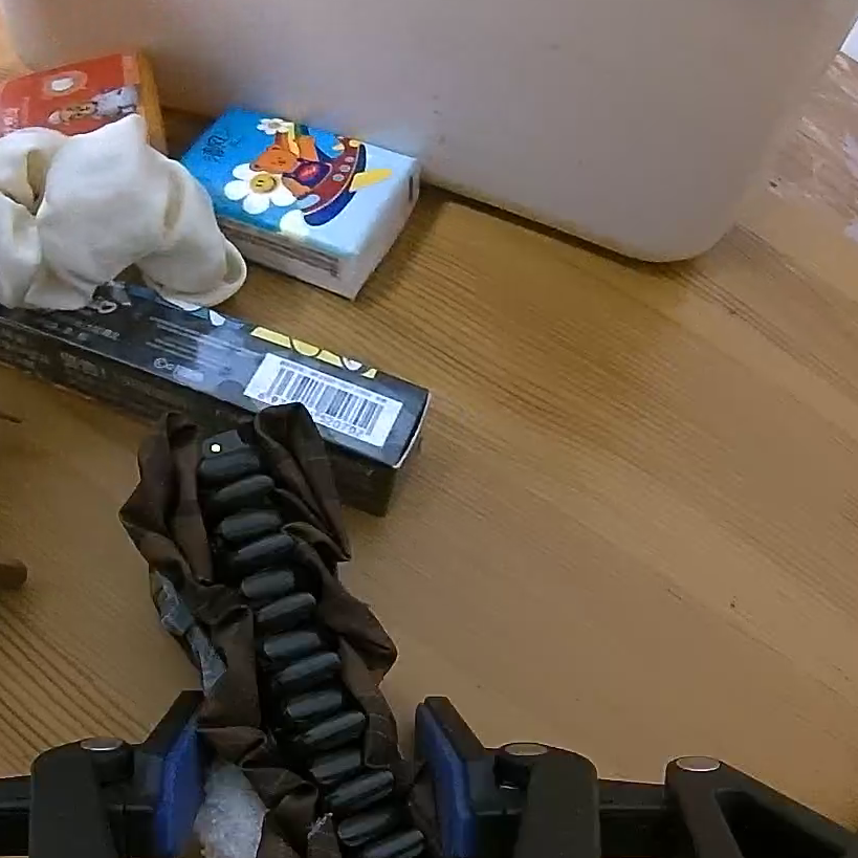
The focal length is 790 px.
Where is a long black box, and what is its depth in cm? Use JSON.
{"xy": [169, 354], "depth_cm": 18.5}
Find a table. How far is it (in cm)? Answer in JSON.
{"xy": [690, 533], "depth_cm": 19.2}
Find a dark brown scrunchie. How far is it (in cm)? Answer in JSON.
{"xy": [262, 595], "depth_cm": 12.8}
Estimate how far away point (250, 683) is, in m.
0.123
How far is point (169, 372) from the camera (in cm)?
18.3
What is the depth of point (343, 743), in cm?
11.8
